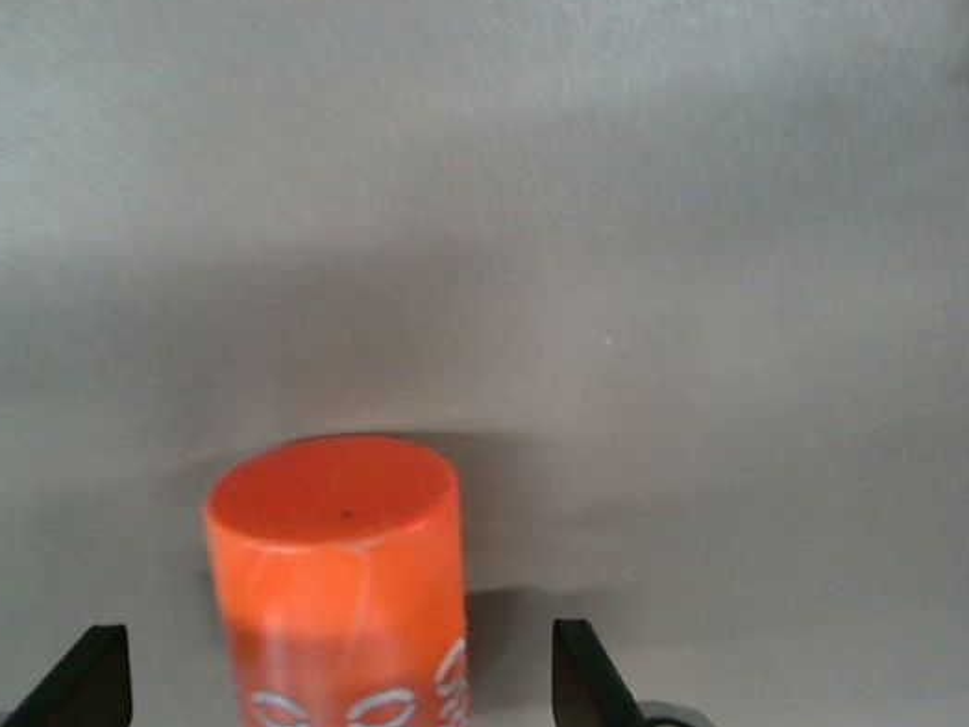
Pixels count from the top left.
(1) How big is the gap between the gripper tips and the orange cylinder at pixel (333, 533) (centimetres)? Number only.
Solution: 5.6
